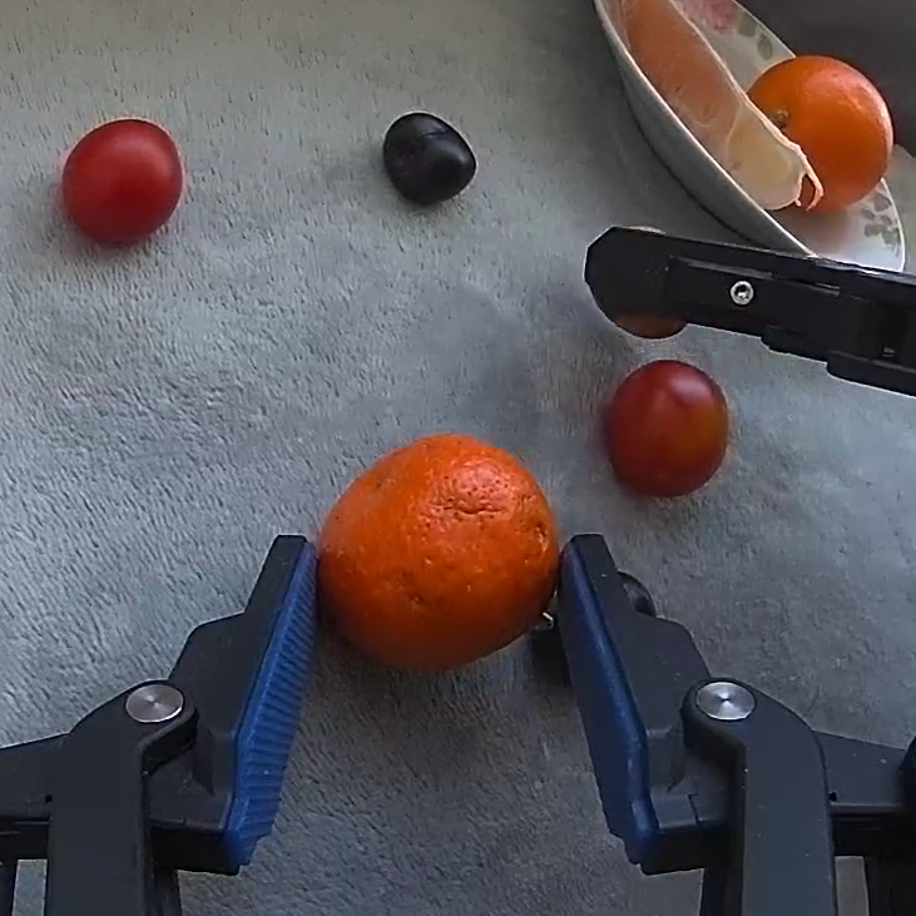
- If you cropped inward from the left edge of this photo, which would be cut off first, the peeled pomelo segment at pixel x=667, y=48 or the red cherry tomato at pixel x=124, y=172?
= the red cherry tomato
- Suppose a radar at the camera lens pinged once. Would the echo off the peeled pomelo segment arrive before the echo off the red cherry tomato at pixel x=124, y=172?
= no
- Turned a quarter turn clockwise, would the dark round fruit at pixel x=430, y=161 sit above the peeled pomelo segment in the picture?
= yes
- Suppose the picture is rotated 270 degrees counterclockwise. Is the red cherry tomato at pixel x=124, y=172 then in the top or bottom half?
= top
